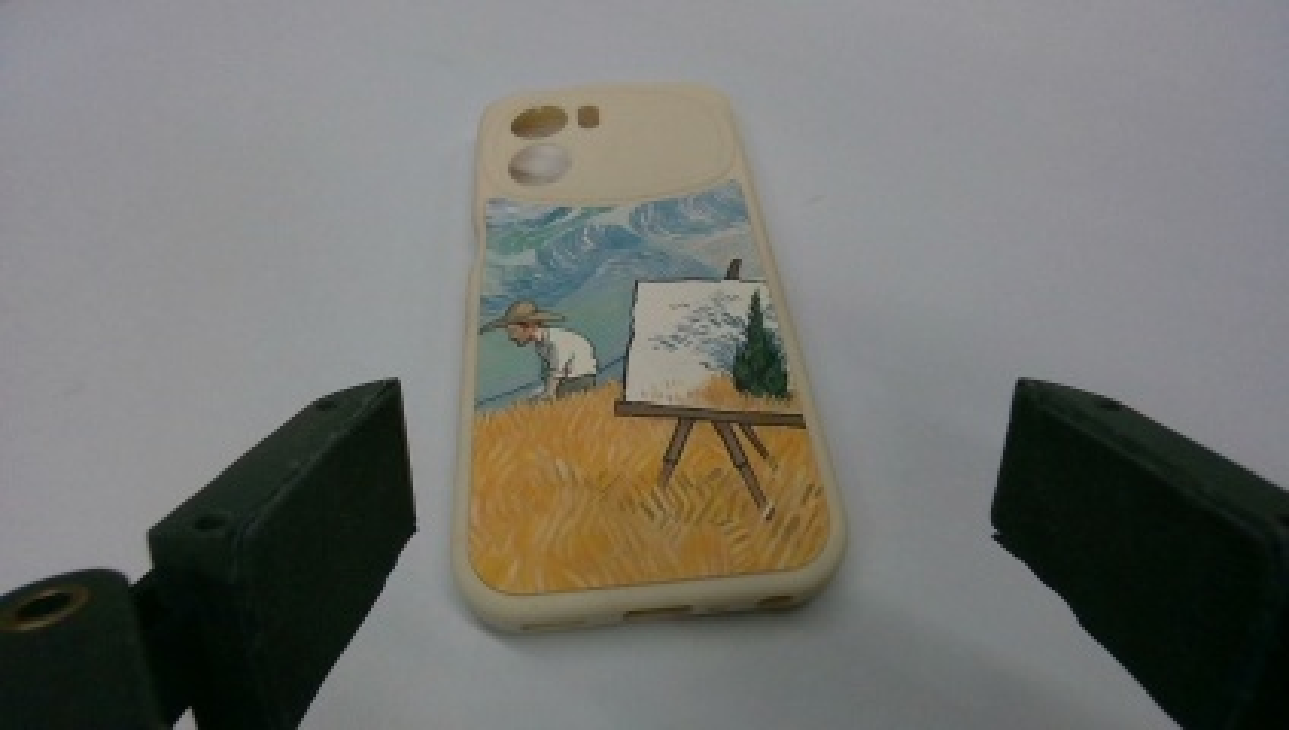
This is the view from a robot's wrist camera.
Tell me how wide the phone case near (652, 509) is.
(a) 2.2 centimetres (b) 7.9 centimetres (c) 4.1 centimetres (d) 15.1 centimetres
b
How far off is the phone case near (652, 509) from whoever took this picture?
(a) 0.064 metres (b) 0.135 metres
b
